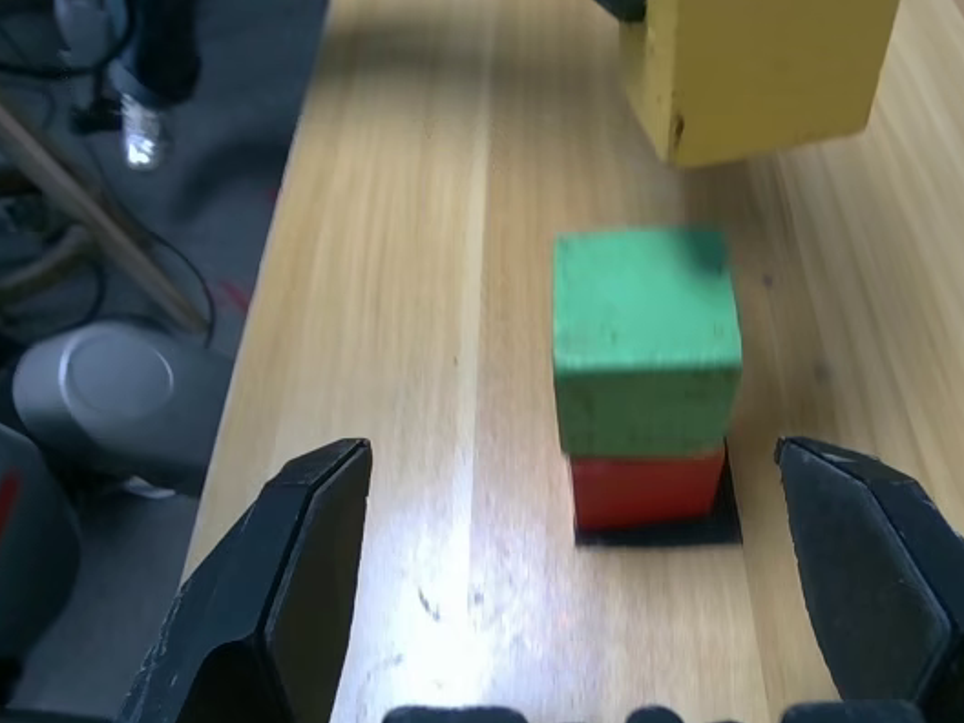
check: width of the green cube located at (x=645, y=303) < 70 mm? Write 1 for yes and 0 for no.
1
